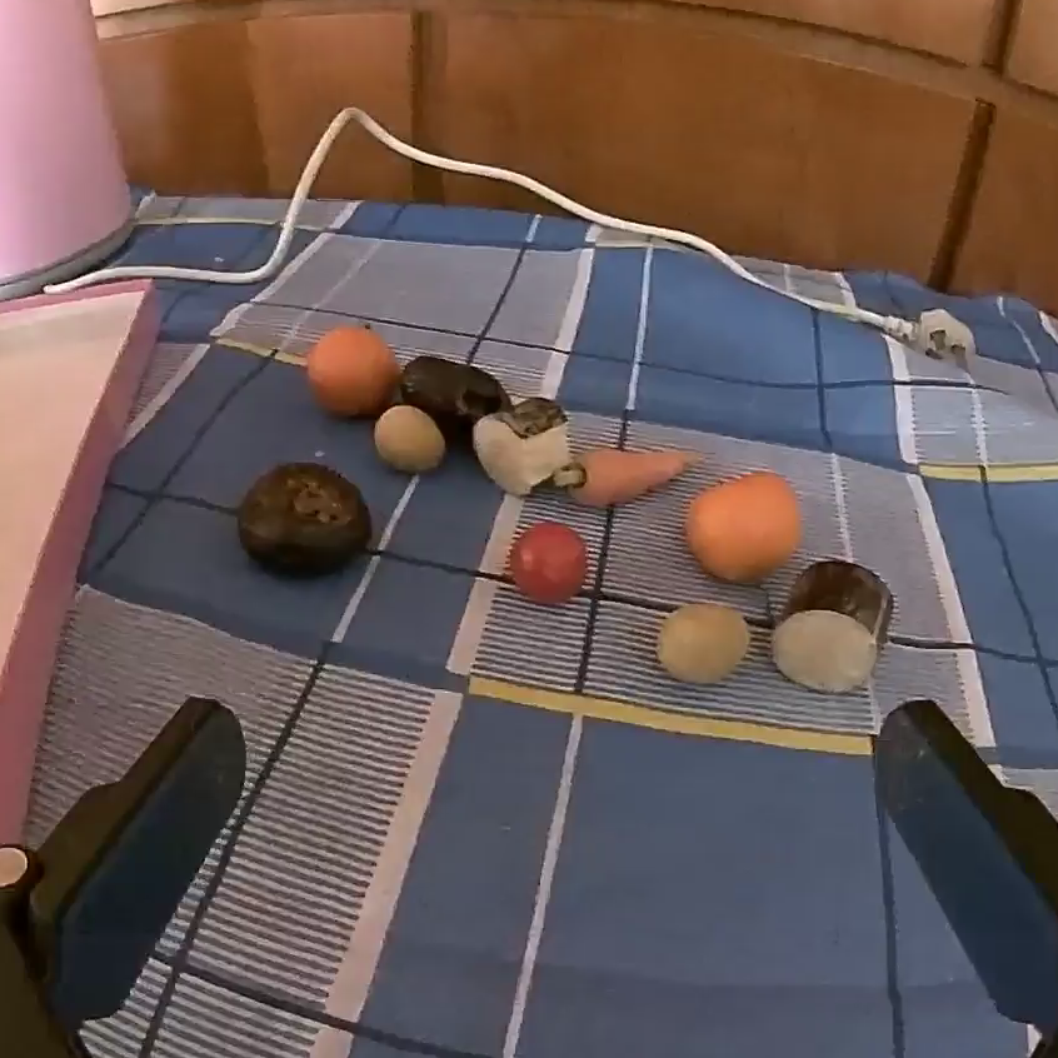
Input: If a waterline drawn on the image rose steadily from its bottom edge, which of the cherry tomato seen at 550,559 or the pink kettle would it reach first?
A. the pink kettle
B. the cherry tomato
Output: B
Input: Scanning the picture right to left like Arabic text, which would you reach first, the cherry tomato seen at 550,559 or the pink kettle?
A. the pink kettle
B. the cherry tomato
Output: B
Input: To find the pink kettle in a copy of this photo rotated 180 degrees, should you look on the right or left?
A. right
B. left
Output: A
